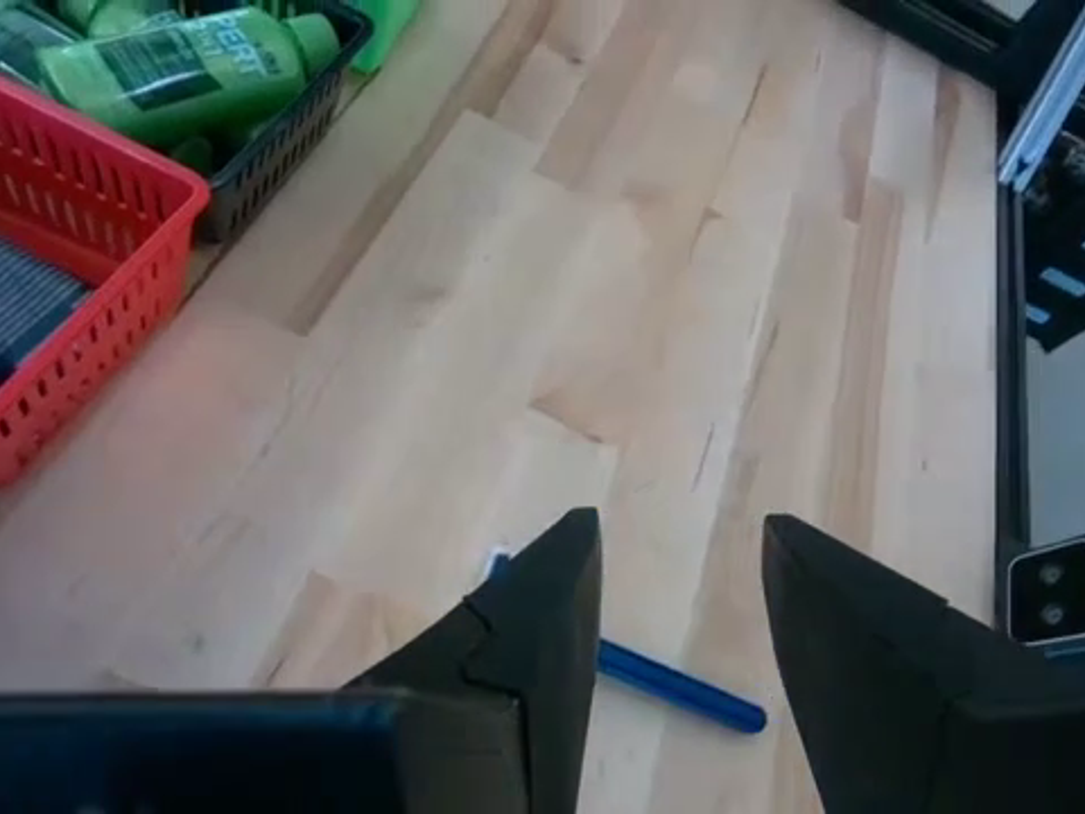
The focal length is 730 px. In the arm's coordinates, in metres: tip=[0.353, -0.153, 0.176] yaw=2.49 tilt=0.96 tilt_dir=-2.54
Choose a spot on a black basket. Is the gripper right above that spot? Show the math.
Black basket: pixel (265, 161)
Going straight down, the gripper lands at: (445, 710)
Error right in the image: about -0.096 m
Error up in the image: about 0.176 m
Image right, in the arm's axes = (cos(yaw), sin(yaw)) = (cos(2.49), sin(2.49)) = (-0.795, 0.606)
Image up, in the arm's axes = (-sin(yaw), cos(yaw)) = (-0.606, -0.795)
Move = error right * image right + error up * image up = -0.096 * (-0.795, 0.606) + 0.176 * (-0.606, -0.795) = (-0.030, -0.198) m
New position = tip + move = (0.353, -0.153) + (-0.030, -0.198) = (0.323, -0.351) m
Length of the move = sqrt((-0.030)^2 + (-0.198)^2) = 0.200 m
Lined up (within 0.02 m)? 0.200 >= 0.02, so no
